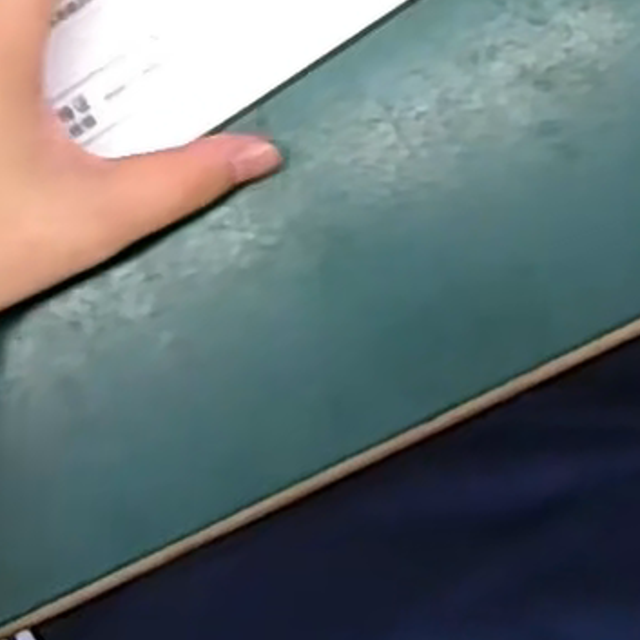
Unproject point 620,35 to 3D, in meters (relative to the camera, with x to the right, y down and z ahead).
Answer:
(0.087, -0.083, 0.385)

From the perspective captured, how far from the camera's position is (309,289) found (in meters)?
0.392

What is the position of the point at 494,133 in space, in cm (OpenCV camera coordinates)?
(5.1, -5.5, 38.6)

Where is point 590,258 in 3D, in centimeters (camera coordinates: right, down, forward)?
(7.8, -1.8, 38.8)

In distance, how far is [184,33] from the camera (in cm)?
37.8

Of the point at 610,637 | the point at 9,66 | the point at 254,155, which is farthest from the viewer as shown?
the point at 254,155

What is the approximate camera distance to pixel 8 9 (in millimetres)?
331

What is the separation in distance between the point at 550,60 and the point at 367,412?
0.383ft

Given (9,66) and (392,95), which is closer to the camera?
(9,66)

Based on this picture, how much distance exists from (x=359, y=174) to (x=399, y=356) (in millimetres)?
55

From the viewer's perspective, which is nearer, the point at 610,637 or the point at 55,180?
the point at 610,637

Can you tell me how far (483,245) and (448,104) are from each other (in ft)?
0.141

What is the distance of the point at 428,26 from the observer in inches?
15.14

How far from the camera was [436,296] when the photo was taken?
389 mm

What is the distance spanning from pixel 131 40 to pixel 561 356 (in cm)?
15.6

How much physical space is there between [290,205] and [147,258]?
1.81 inches

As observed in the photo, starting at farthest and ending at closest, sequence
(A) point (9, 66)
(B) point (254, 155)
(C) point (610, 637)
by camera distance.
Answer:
1. (B) point (254, 155)
2. (A) point (9, 66)
3. (C) point (610, 637)

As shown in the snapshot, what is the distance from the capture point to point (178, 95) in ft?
1.249

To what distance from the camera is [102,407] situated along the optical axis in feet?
1.297

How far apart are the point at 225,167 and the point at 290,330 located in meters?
0.057

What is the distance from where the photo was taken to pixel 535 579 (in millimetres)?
306

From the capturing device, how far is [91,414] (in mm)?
395

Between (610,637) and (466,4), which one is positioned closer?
(610,637)
